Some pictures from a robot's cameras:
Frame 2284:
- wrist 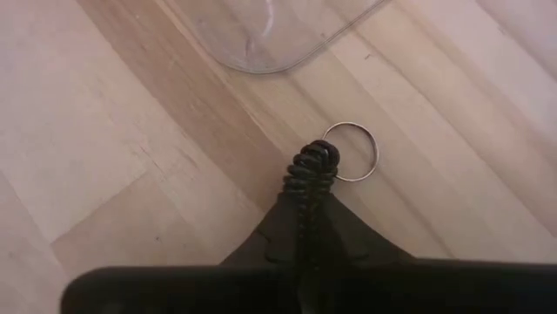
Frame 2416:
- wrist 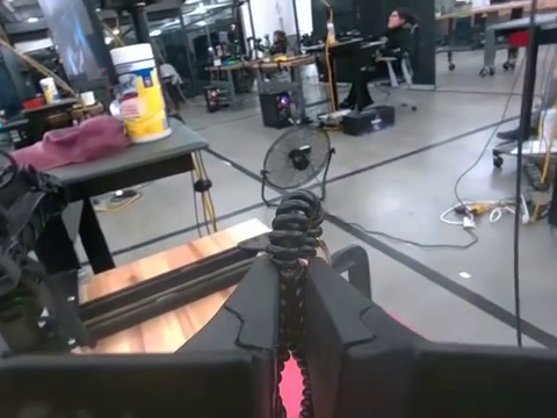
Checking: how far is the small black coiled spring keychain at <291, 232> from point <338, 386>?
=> Approximately 4.6 cm.
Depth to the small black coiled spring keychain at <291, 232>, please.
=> 10.5 cm from the camera.
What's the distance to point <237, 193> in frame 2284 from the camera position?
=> I'd say 10.4 cm.
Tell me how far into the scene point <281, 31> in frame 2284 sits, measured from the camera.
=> It's about 11.1 cm away.
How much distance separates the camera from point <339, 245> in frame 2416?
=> About 221.3 cm.
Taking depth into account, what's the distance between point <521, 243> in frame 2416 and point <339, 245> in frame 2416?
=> Somewhere around 92.0 cm.
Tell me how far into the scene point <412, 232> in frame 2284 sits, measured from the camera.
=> Estimated at 10.3 cm.
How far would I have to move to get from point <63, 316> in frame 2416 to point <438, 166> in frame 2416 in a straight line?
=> Somewhere around 305.5 cm.
